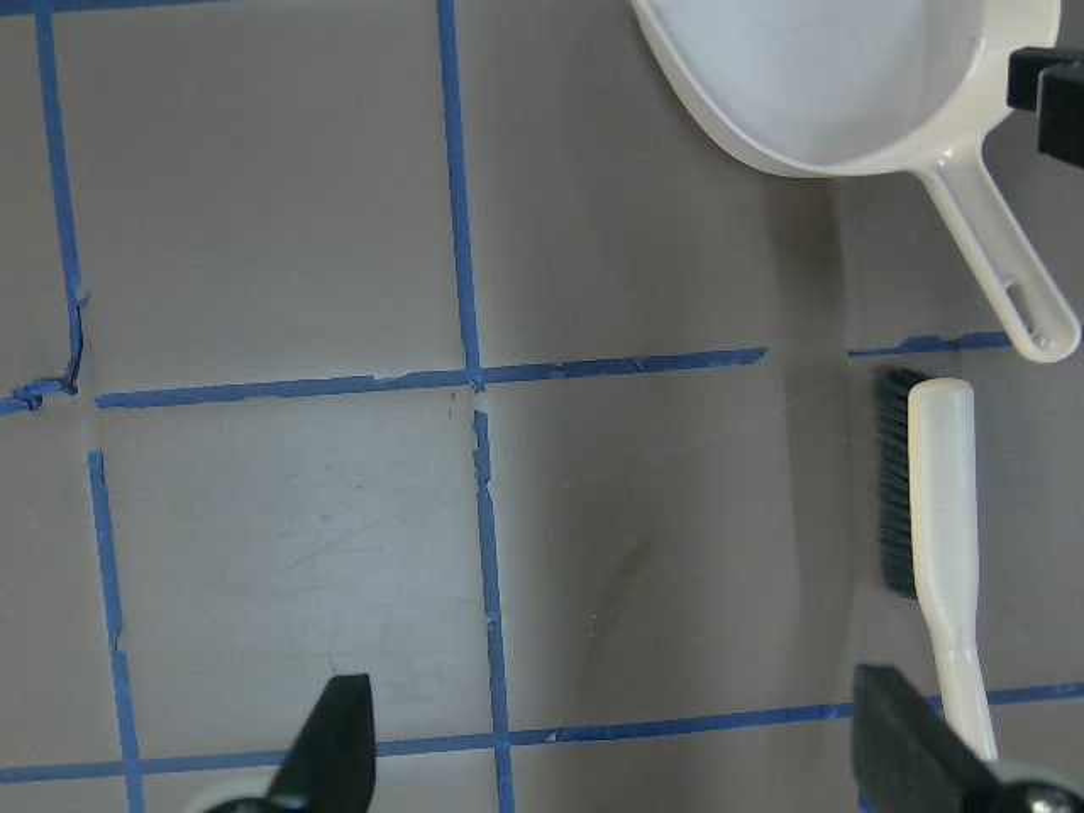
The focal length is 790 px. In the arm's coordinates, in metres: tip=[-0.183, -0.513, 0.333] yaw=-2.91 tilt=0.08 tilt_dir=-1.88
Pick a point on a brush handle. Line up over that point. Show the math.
Brush handle: pixel (942, 402)
Where the gripper would land: (549, 475)
Offset right in the image ≈ 0.227 m
Offset up in the image ≈ 0.044 m
Image right, in the arm's axes = (cos(yaw), sin(yaw)) = (cos(-2.91), sin(-2.91)) = (-0.973, -0.230)
Image up, in the arm's axes = (-sin(yaw), cos(yaw)) = (0.230, -0.973)
Move = offset right × image right + offset up × image up = 0.227 × (-0.973, -0.230) + 0.044 × (0.230, -0.973) = (-0.211, -0.095) m
New position = tip + move = (-0.183, -0.513) + (-0.211, -0.095) = (-0.394, -0.608) m
Distance to move = √((-0.211)² + (-0.095)²) = 0.231 m
Already lined up (within 0.02 m)? 0.231 ≥ 0.02, so no
